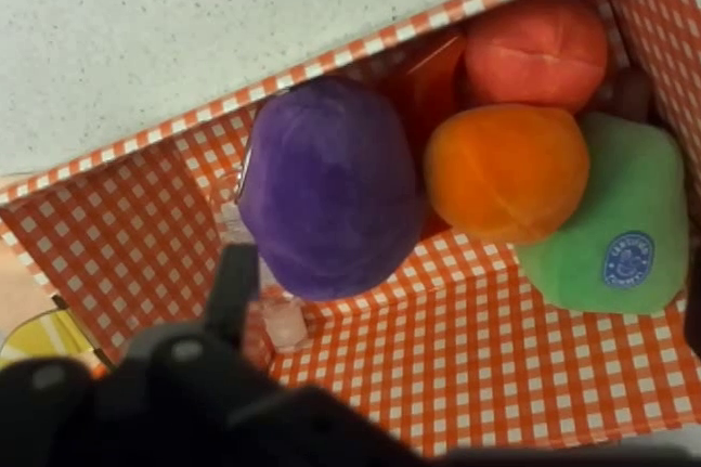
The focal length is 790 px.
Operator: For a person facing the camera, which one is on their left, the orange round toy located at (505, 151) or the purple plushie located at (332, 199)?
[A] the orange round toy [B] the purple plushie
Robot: A
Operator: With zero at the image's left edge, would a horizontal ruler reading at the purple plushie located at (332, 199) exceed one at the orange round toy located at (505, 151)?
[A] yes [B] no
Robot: B
